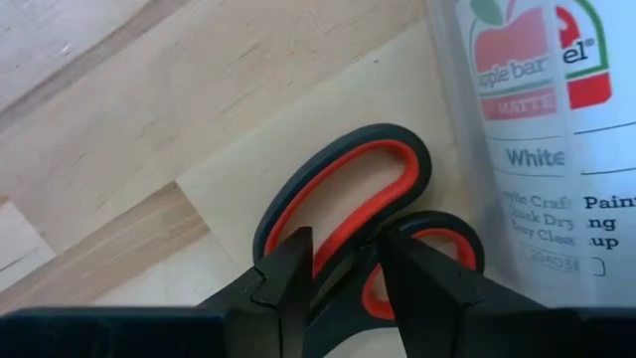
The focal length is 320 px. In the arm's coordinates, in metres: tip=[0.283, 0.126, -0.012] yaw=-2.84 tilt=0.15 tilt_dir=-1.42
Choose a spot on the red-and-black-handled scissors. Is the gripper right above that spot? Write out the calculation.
Red-and-black-handled scissors: pixel (345, 301)
Going straight down, the gripper lands at: (350, 238)
Offset right in the image ≈ -0.001 m
Offset up in the image ≈ -0.022 m
Image right, in the arm's axes = (cos(yaw), sin(yaw)) = (cos(-2.84), sin(-2.84)) = (-0.955, -0.297)
Image up, in the arm's axes = (-sin(yaw), cos(yaw)) = (0.297, -0.955)
Move = offset right × image right + offset up × image up = -0.001 × (-0.955, -0.297) + (-0.022) × (0.297, -0.955) = (-0.006, 0.021) m
Target = tip + move = (0.283, 0.126) + (-0.006, 0.021) = (0.277, 0.147) m
Length of the move = √((-0.006)² + 0.021²) = 0.022 m
Lined up (within 0.02 m)? 0.022 ≥ 0.02, so no
